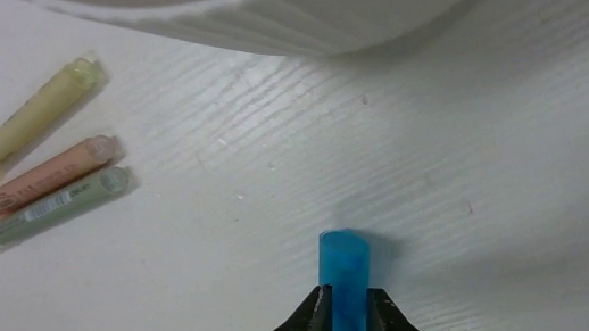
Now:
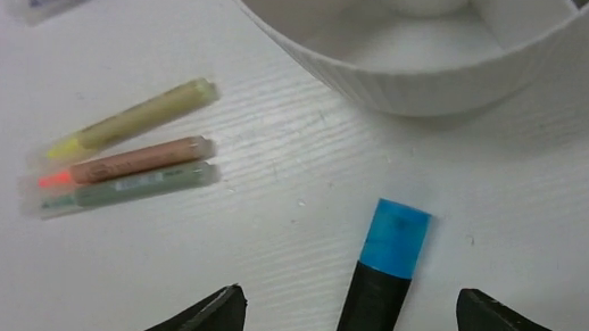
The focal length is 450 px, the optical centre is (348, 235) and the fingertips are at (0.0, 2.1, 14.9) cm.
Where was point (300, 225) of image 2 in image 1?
[246, 224]
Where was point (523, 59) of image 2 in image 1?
out of view
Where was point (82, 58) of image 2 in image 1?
out of view
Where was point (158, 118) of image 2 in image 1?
[46, 123]
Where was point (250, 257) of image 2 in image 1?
[199, 273]
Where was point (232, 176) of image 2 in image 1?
[153, 177]
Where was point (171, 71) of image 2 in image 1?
[47, 57]
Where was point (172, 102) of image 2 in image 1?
[51, 101]
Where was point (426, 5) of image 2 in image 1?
out of view
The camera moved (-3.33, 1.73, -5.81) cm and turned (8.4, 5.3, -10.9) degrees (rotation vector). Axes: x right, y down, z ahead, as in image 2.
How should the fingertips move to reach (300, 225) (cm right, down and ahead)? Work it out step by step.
In image 1: (246, 224)
Lens distortion: small
With the camera's turn undone = (246, 224) rotated by (-8.4, -5.3, 10.9) degrees = (199, 267)
Shift in x = 199 - 300 = -101 px
Pixels from centre = 199 - 348 = -149 px
Depth = (focal length * move right - pixels from centre * move ahead) / shift = (450 * (-3.33) - (-149) * (-5.81)) / (-101) = (-1498.5 - 865.69) / (-101) = -2364.19 / (-101) = 23.4 cm
Right of the camera = (x - centre x) * depth / focal length = (300 - 348) * 23.4 / 450 = -2.5 cm
Down from the camera = (y - centre y) * depth / focal length = (225 - 235) * 23.4 / 450 = -0.5 cm
Offset = (right, down, depth) - fingertips = (-2.5, -0.5, 23.4) - (0.0, 2.1, 14.9) = (-2.5, -2.6, 8.5) cm
Between the fingers? no
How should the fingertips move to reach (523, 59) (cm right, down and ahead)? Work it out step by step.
In image 1: out of view, so can't triangulate
Estimated depth ~ 13.0 cm
Right of the camera = (x - centre x) * depth / focal length = (523 - 348) * 13.0 / 450 = 5.1 cm
Down from the camera = (y - centre y) * depth / focal length = (59 - 235) * 13.0 / 450 = -5.1 cm
Offset = (right, down, depth) - fingertips = (5.1, -5.1, 13.0) - (0.0, 2.1, 14.9) = (5.1, -7.2, -1.9) cm
Between the fingers? no
